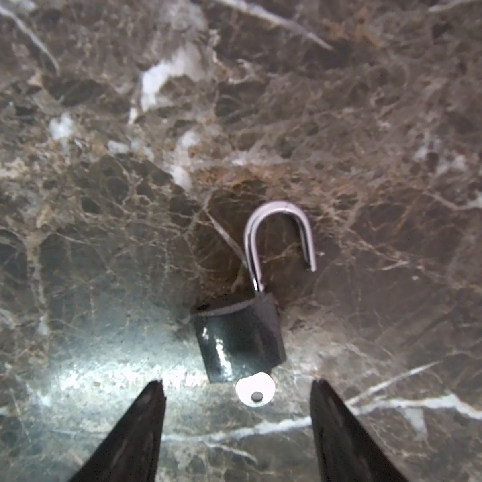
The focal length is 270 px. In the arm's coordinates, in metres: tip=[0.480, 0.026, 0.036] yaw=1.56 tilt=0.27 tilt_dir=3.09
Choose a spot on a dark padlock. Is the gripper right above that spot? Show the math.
Dark padlock: at (235, 322)
Spot straight below the gripper: (232, 379)
Error right in the picture ~ 0.002 m
Error up in the picture ~ 0.022 m
Picture right, in the arm's axes = (cos(yaw), sin(yaw)) = (cos(1.56), sin(1.56)) = (0.011, 1.000)
Picture up, in the arm's axes = (-sin(yaw), cos(yaw)) = (-1.000, 0.011)
Move = error right * picture right + error up * picture up = 0.002 * (0.011, 1.000) + 0.022 * (-1.000, 0.011) = (-0.022, 0.002) m
Goal = tip + move = (0.480, 0.026) + (-0.022, 0.002) = (0.458, 0.028) m
Distance to move = sqrt((-0.022)**2 + 0.002**2) = 0.022 m
Lined up (within 0.02 m)? 0.022 >= 0.02, so no
